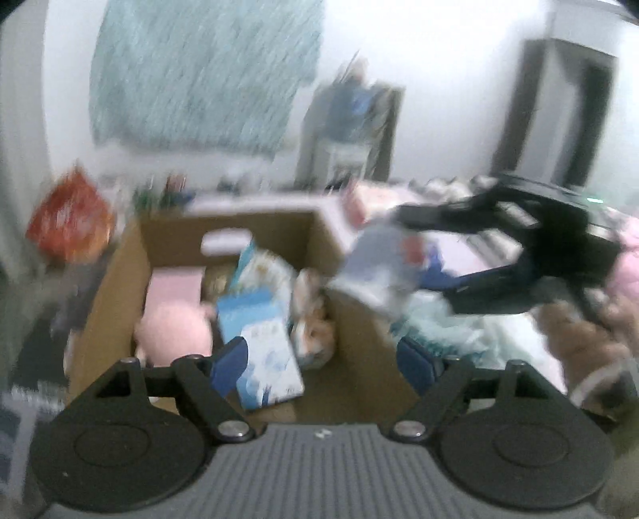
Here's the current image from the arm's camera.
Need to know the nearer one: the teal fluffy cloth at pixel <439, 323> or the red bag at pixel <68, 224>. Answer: the teal fluffy cloth
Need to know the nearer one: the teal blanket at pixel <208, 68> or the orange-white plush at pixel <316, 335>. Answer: the orange-white plush
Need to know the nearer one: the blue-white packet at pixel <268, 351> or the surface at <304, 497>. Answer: the surface at <304, 497>
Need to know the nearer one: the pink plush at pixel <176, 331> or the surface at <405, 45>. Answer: the pink plush at pixel <176, 331>
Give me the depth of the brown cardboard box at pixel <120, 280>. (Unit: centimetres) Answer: approximately 30.5 cm
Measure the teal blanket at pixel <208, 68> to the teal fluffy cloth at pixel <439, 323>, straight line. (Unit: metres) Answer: approximately 1.834 m
